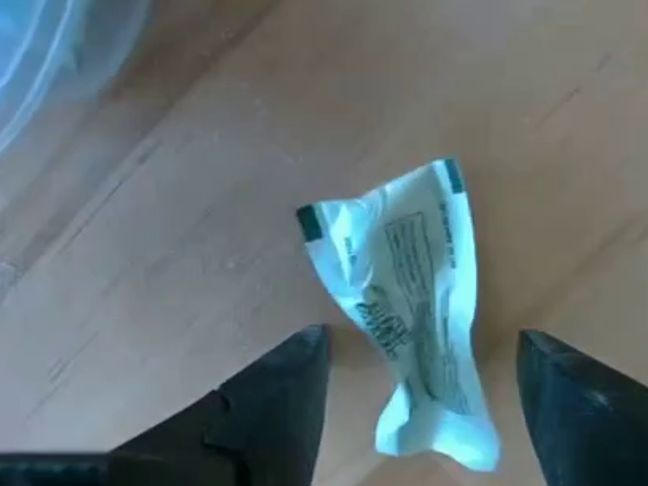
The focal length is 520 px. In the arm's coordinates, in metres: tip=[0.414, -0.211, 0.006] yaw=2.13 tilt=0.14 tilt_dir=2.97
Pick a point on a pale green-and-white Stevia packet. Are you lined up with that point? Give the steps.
Pale green-and-white Stevia packet: pixel (411, 278)
Going straight down, the gripper lands at: (430, 356)
Offset right in the picture: about -0.004 m
Offset up in the picture: about 0.019 m
Picture right, in the arm's axes = (cos(yaw), sin(yaw)) = (cos(2.13), sin(2.13)) = (-0.531, 0.848)
Picture up, in the arm's axes = (-sin(yaw), cos(yaw)) = (-0.848, -0.531)
Move = offset right * picture right + offset up * picture up = -0.004 * (-0.531, 0.848) + 0.019 * (-0.848, -0.531) = (-0.014, -0.013) m
Goal = tip + move = (0.414, -0.211) + (-0.014, -0.013) = (0.400, -0.224) m
Length of the move = sqrt((-0.014)^2 + (-0.013)^2) = 0.019 m
Lined up (within 0.02 m)? 0.019 < 0.02, so yes
